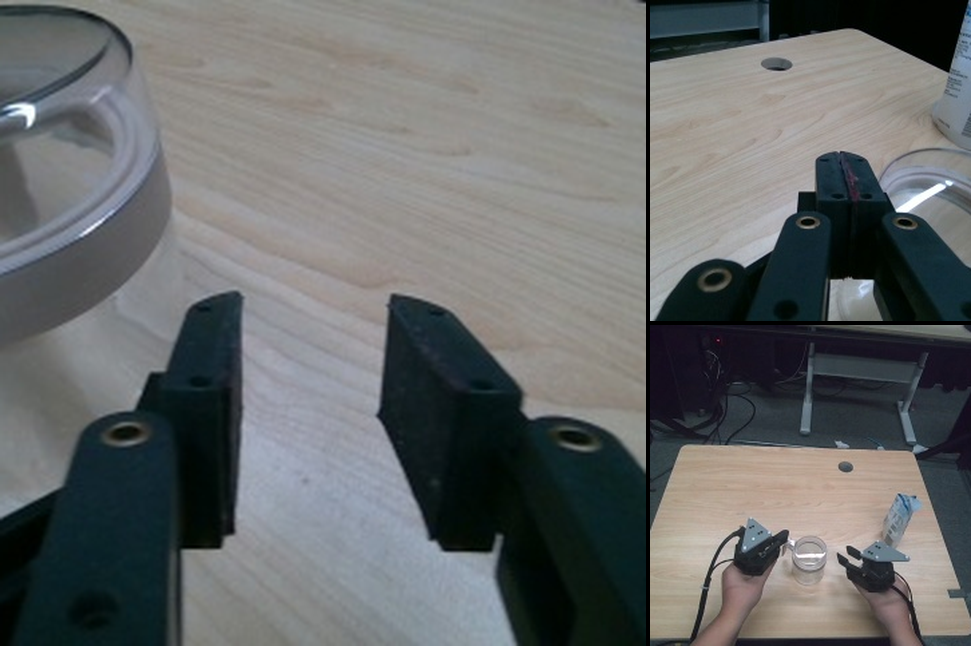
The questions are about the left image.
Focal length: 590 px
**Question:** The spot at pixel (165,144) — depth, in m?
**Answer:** The depth is 0.281 metres.

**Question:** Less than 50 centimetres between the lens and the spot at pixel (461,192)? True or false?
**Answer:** true

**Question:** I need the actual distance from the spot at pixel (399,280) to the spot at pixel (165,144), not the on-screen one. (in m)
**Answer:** It comes to 0.140 metres.

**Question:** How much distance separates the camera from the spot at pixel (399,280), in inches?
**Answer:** It's about 8.8 inches away.

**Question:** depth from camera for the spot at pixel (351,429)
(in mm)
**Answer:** 180 millimetres from the camera.

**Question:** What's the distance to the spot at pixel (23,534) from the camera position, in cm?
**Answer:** That's 6.3 centimetres.

